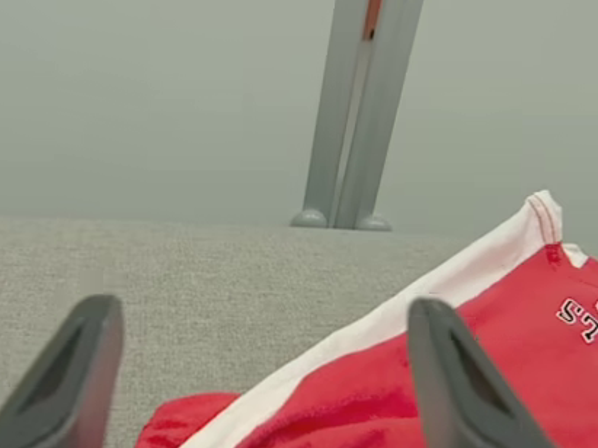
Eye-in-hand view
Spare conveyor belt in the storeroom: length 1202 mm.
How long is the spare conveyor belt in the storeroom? The spare conveyor belt is 1202 mm long.
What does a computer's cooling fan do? It moves air over hot parts to keep them from overheating.
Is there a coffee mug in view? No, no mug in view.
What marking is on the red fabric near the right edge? White characters with dark outlines
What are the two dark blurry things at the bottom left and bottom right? The gripper's fingers
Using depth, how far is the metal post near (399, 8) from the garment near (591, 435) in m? approximately 0.521 m
